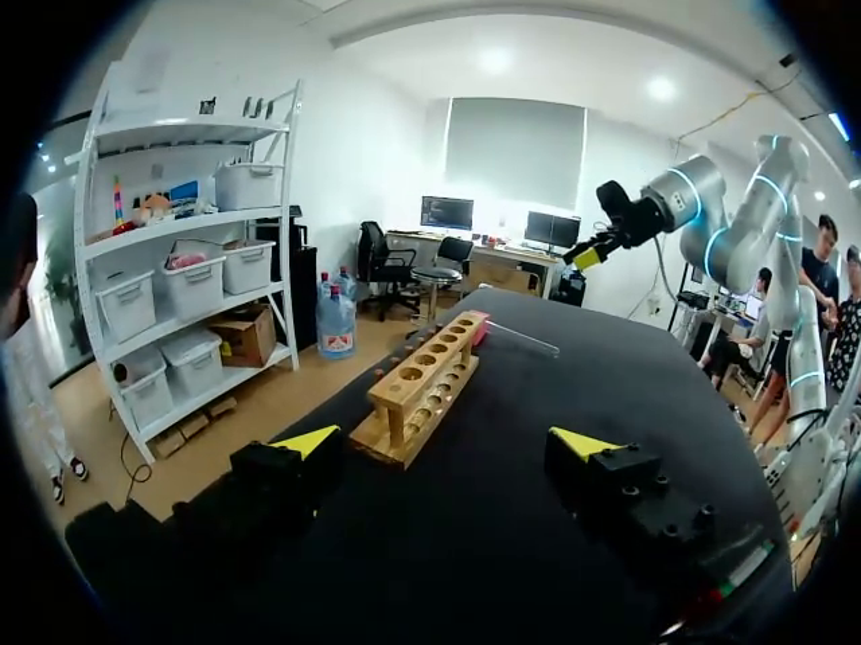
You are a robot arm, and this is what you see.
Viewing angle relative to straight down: 68°
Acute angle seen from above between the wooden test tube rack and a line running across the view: 63°
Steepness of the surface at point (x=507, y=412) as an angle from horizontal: 0°
